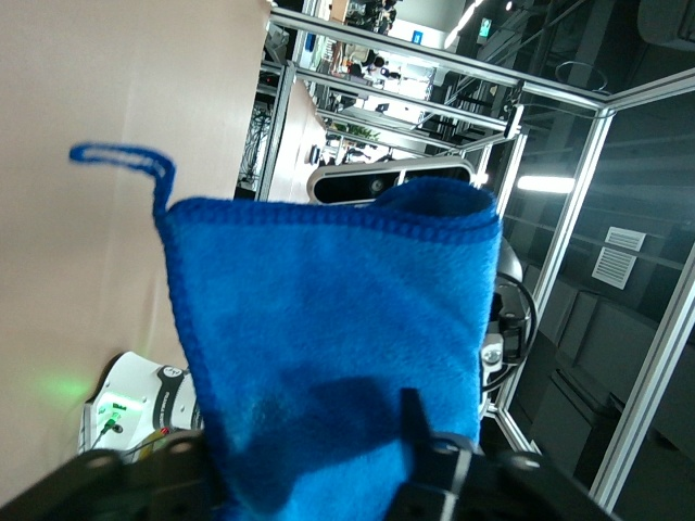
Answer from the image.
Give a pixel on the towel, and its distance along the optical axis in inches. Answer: (327, 327), 5.1 inches
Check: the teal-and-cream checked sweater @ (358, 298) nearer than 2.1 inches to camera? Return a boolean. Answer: I can't answer that: there isn't a teal-and-cream checked sweater in the photo.
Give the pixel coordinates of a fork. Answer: I can't spot any fork.
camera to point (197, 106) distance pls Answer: 38.2 inches
